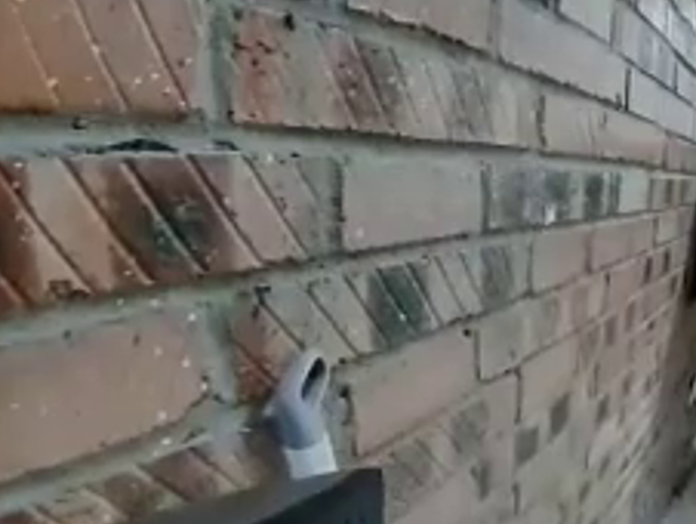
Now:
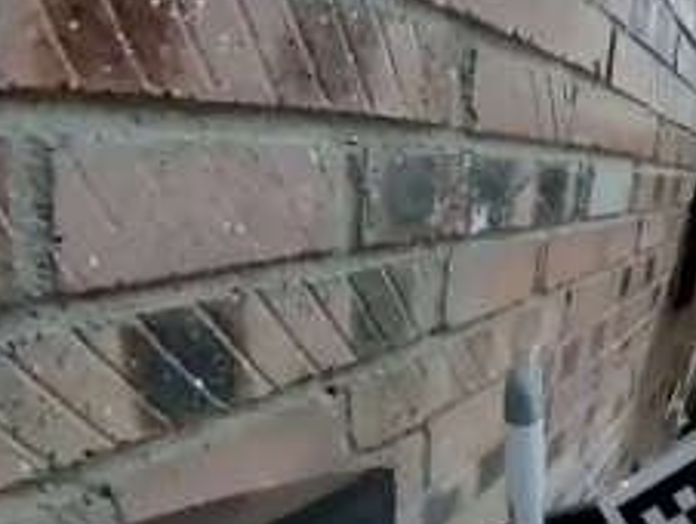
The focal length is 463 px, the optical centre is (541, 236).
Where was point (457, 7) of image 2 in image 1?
[533, 69]
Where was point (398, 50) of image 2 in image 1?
[505, 102]
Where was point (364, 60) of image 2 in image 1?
[488, 110]
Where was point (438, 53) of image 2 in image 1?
[525, 102]
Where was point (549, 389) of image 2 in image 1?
[597, 355]
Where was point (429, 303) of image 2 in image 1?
[522, 274]
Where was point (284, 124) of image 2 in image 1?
[451, 152]
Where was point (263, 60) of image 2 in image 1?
[442, 113]
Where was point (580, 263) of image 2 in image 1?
[614, 251]
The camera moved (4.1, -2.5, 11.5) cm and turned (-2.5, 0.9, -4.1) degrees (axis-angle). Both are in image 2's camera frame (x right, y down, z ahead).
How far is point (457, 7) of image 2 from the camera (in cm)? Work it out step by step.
Same point in image 1: (533, 69)
Lens distortion: too large to triangulate
Estimated depth ≈ 21.9 cm
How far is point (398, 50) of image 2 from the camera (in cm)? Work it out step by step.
Same point in image 1: (505, 102)
Lens distortion: too large to triangulate
Estimated depth ≈ 19.6 cm
